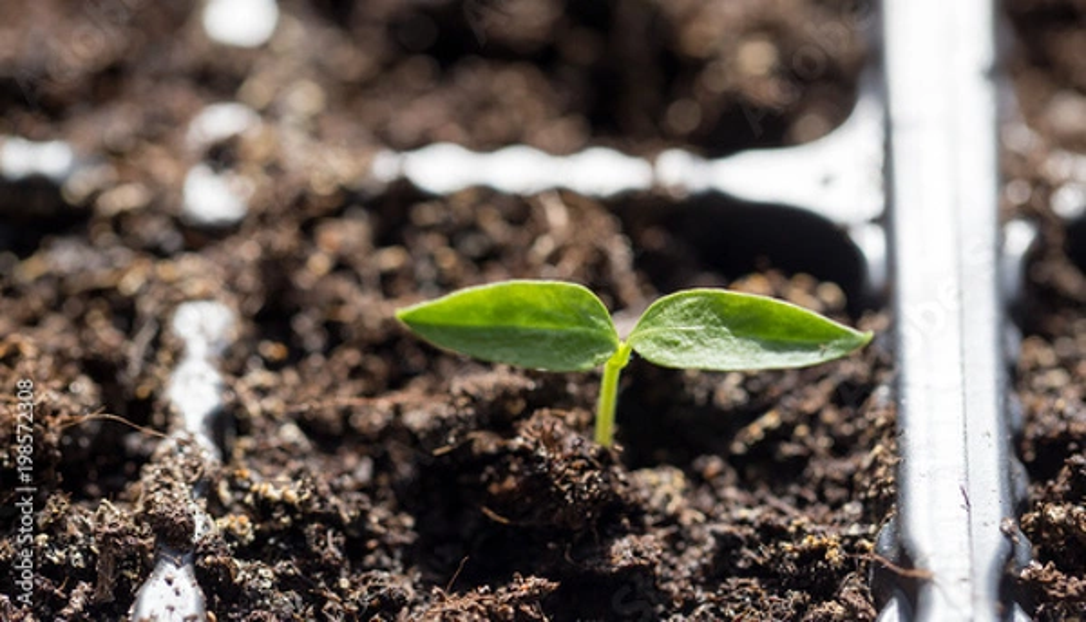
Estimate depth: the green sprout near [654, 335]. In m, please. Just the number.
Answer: 0.140
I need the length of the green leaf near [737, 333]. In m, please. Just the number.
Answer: 0.017
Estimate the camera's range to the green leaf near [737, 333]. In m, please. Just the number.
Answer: 0.139
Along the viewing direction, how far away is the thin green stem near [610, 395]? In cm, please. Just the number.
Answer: 14.5
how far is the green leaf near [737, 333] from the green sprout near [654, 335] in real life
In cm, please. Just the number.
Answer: 0.6
